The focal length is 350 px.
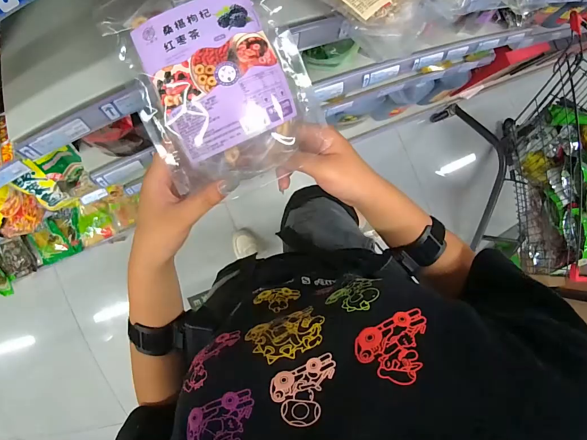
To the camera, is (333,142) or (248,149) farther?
(333,142)

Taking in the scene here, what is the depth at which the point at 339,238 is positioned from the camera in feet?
1.99

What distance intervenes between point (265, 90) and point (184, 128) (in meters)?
0.07

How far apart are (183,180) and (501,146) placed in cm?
123.1

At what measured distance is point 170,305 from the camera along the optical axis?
0.32 metres

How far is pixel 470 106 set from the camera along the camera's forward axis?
56.20 inches

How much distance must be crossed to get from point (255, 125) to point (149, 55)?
0.357ft

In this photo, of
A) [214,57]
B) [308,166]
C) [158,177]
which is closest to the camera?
[214,57]

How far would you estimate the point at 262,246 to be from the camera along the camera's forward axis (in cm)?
136.1

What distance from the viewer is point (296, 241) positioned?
2.175ft

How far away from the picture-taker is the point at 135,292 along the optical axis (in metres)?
0.30

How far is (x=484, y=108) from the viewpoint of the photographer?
4.777 ft

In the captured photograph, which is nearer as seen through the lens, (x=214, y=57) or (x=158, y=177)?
(x=214, y=57)

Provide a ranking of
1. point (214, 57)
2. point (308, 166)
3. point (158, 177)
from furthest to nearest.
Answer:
1. point (308, 166)
2. point (158, 177)
3. point (214, 57)

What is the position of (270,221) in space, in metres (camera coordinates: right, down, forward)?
(-0.085, 0.006, 1.297)

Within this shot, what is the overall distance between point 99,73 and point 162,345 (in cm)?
30.0

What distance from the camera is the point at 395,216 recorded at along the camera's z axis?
344 mm

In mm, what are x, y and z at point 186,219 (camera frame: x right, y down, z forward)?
(-88, 0, 280)

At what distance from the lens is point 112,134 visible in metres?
0.46

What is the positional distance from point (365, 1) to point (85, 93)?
325mm

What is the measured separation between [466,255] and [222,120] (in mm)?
300

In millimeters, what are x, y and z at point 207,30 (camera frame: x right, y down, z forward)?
(-68, -153, 247)
